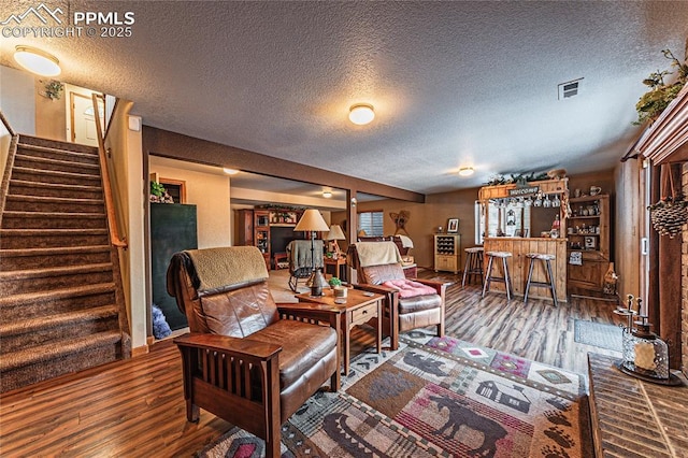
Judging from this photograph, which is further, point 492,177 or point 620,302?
point 492,177

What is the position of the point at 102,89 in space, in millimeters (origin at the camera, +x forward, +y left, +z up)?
(2184, 1993, 1149)

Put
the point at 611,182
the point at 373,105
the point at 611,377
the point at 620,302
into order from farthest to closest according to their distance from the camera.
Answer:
the point at 611,182
the point at 620,302
the point at 373,105
the point at 611,377

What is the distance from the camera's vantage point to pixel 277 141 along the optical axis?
11.0 ft

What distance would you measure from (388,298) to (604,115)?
2831 millimetres

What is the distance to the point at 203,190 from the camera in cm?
518

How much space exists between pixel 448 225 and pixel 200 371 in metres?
7.26

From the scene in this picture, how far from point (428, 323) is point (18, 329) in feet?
12.0

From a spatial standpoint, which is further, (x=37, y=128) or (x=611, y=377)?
(x=37, y=128)

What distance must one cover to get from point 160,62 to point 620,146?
17.7 feet

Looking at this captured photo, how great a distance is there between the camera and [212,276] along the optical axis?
190cm

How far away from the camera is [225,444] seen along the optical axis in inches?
58.9

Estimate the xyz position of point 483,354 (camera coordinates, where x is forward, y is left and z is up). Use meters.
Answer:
(2.55, -1.34, -1.21)

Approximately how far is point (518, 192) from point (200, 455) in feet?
17.6

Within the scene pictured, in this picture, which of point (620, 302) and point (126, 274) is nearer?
point (126, 274)

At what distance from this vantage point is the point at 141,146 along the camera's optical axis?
269cm

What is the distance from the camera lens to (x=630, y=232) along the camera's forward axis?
3512mm

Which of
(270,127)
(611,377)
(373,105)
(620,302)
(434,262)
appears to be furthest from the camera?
(434,262)

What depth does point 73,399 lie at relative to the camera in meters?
1.90

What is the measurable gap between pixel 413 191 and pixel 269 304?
627 centimetres

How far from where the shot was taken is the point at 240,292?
6.75 feet

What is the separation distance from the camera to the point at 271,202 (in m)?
7.59

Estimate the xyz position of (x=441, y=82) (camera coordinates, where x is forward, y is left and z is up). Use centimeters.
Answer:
(203, -75, 113)
